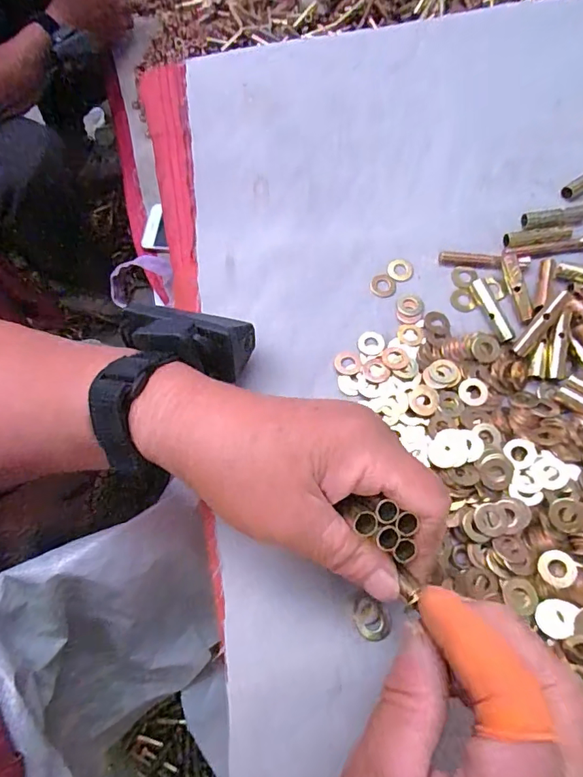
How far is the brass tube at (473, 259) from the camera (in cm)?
30.9
